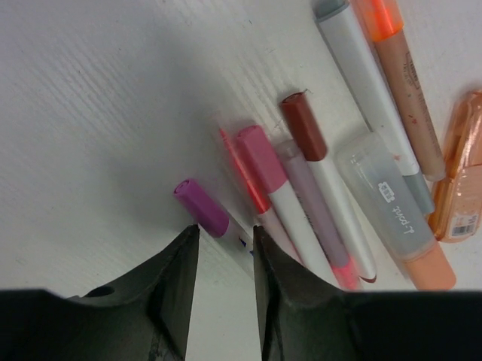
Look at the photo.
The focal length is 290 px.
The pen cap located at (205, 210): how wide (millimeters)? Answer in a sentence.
The pen cap located at (205, 210) has a width of 12 mm.
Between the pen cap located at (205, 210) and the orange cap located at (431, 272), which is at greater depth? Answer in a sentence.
Looking at the pen cap located at (205, 210) and the orange cap located at (431, 272), the one further back is the orange cap.
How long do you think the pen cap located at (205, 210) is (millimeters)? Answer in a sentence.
A ruler laid along the pen cap located at (205, 210) would read about 32 mm.
